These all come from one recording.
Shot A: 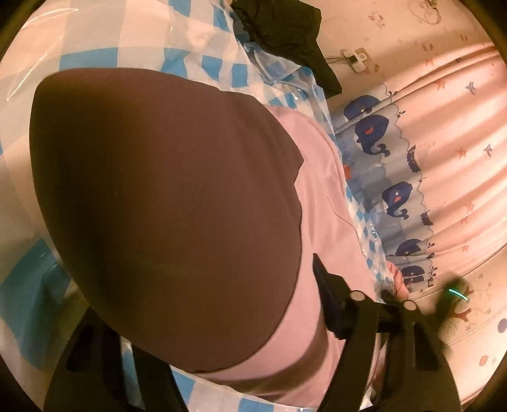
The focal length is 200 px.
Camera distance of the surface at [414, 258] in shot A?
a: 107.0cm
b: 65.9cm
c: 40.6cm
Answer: a: 107.0cm
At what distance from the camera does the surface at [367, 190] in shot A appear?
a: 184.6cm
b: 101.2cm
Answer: b: 101.2cm
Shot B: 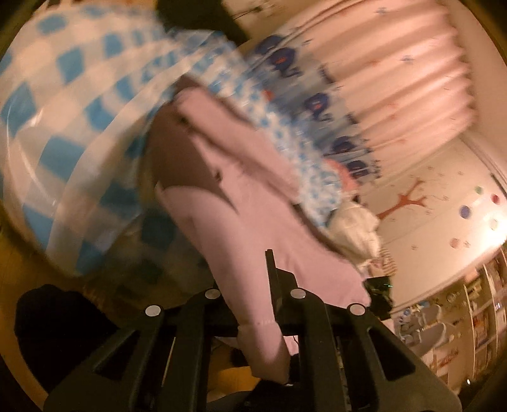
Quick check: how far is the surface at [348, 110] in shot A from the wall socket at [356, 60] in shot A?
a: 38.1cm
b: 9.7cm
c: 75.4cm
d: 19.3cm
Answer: a: 38.1cm
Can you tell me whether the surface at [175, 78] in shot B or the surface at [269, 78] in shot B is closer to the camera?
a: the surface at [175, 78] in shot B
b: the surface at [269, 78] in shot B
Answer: a: the surface at [175, 78] in shot B
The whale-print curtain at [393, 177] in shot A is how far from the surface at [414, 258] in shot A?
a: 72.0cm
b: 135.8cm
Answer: a: 72.0cm
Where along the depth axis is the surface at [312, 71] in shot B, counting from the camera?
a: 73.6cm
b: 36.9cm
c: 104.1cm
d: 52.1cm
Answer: c: 104.1cm
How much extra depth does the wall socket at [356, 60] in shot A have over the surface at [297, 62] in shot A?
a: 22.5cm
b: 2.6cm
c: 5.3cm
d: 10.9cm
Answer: a: 22.5cm
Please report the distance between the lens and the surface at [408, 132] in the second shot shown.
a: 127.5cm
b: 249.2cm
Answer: a: 127.5cm
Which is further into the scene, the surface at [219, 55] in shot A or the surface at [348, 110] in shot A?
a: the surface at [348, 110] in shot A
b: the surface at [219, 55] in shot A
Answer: a: the surface at [348, 110] in shot A
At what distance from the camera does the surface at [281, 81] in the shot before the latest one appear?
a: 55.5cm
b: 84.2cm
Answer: a: 55.5cm
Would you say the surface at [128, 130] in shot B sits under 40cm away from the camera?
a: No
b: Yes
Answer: b: Yes
